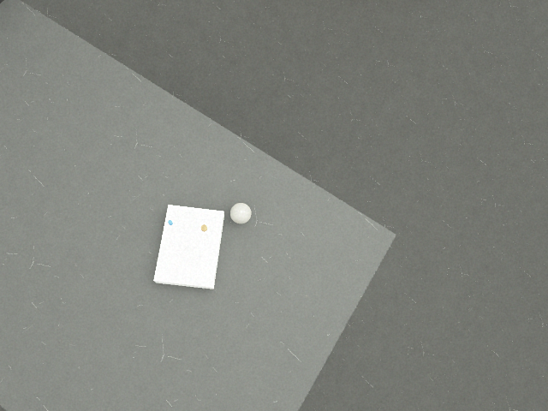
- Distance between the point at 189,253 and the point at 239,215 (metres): 0.11 m
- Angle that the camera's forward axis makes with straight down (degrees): 19°
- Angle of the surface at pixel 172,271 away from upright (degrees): 90°
